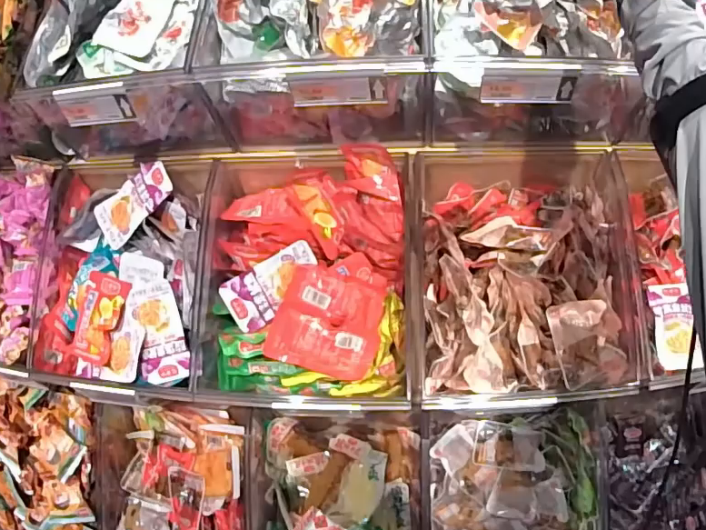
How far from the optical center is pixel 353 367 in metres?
0.643

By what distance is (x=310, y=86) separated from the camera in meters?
0.525

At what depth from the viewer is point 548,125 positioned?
0.695 m

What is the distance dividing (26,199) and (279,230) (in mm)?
371

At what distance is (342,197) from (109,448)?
0.547m

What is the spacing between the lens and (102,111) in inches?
21.97

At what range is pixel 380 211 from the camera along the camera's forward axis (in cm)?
64.8

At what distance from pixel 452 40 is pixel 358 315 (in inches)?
12.79

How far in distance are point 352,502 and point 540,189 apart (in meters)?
0.529

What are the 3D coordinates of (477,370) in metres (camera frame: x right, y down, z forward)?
(0.131, 0.115, 0.582)

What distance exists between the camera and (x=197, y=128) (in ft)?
2.318

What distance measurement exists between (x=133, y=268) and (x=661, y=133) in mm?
597

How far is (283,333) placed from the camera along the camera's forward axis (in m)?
0.628

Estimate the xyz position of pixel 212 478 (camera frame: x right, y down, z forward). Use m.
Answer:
(-0.211, 0.319, 0.771)

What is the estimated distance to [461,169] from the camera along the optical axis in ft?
2.245

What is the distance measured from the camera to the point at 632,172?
62.1cm

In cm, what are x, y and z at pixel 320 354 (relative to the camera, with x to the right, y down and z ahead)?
(-3.8, 10.2, 63.0)
